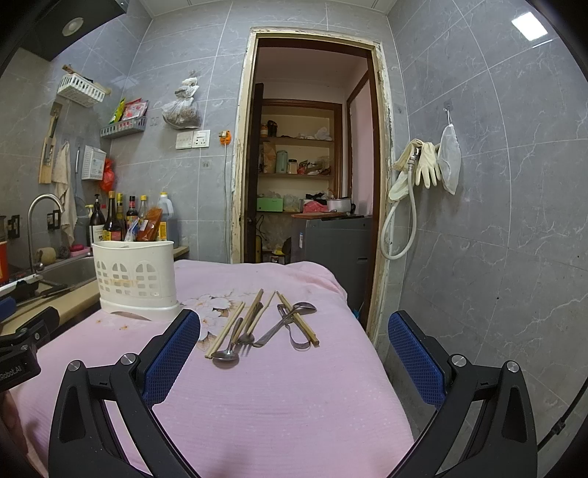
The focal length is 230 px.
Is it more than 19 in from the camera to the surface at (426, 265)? Yes
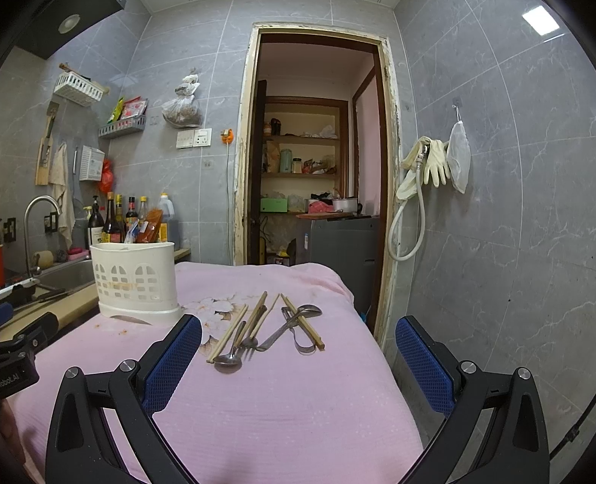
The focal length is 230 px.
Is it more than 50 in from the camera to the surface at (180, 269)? No
